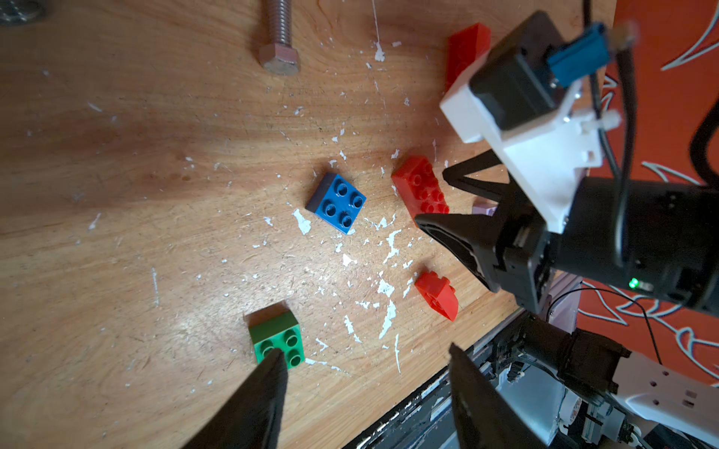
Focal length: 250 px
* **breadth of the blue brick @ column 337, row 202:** 1.4 in
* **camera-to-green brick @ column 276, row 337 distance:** 6.9 in
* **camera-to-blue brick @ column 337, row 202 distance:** 7.2 in
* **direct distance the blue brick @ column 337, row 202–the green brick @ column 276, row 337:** 3.8 in
